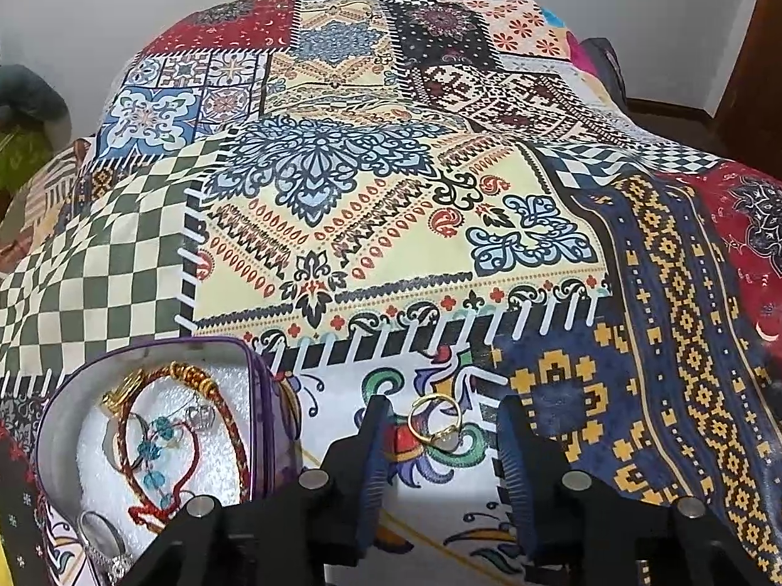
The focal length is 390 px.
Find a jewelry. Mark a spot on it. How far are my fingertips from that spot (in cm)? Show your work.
Where the fingertips would meet: pixel (446, 411), depth ≈ 13.1 cm
Jewelry: pixel (437, 440), depth ≈ 12.5 cm
Forward = object depth − fingertip depth = 12.5 − 13.1 = -0.6 cm
Right of the fingertips ≈ -0.3 cm
Down from the fingertips ≈ 0.9 cm
Distance = √(forward² + right² + down²) = √((-0.6)² + (-0.3)² + 0.9²) = 1.1 cm
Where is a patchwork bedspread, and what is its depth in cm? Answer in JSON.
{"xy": [408, 196], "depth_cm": 15.7}
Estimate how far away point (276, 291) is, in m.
0.138
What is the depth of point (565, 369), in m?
0.137
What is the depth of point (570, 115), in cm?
40.9
